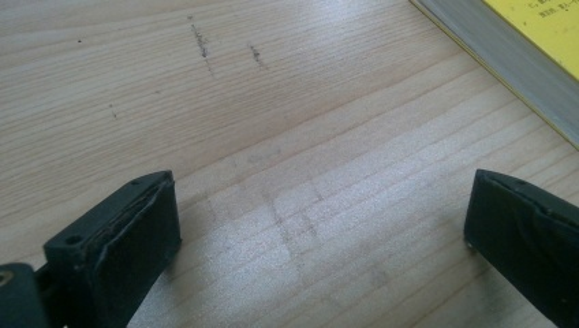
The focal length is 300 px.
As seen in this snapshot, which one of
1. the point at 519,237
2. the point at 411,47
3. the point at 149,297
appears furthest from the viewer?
the point at 411,47

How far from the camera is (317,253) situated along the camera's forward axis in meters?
0.10

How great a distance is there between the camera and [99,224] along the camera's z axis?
0.06 metres

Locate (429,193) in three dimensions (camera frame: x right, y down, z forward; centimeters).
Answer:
(4.9, 1.0, 10.3)

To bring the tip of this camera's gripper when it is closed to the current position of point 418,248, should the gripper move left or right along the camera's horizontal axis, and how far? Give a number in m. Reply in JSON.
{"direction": "right", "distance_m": 0.032}

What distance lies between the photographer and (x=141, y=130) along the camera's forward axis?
0.381ft

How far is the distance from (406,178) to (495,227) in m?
0.03

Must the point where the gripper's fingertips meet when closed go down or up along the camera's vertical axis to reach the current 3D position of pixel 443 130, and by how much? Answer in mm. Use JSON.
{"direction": "up", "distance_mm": 21}

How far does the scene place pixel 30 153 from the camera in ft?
0.37

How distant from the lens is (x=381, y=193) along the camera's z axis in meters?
0.10

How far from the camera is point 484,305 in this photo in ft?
0.29

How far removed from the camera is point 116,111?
12.0 centimetres

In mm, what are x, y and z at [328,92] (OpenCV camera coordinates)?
(16, -30, 124)

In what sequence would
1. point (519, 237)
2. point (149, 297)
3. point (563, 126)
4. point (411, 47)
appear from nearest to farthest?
point (519, 237), point (149, 297), point (563, 126), point (411, 47)

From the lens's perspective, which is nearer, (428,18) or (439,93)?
(439,93)

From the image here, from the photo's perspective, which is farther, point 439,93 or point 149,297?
point 439,93

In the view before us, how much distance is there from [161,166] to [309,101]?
0.204ft

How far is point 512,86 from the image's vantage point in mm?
122

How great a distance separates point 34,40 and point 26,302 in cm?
14.6

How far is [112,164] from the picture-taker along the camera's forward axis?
0.11 m

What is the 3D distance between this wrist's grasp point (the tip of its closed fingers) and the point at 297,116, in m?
0.03

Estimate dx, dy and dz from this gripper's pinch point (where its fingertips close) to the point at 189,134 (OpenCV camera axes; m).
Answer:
(-0.049, -0.019, 0.001)

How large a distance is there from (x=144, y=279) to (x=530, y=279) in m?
0.09

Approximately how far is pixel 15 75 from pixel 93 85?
0.04 meters

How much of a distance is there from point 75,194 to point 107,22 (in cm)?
9.0

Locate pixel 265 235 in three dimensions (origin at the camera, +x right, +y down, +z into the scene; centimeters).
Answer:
(-0.8, 2.4, 9.8)

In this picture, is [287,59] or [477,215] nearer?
[477,215]
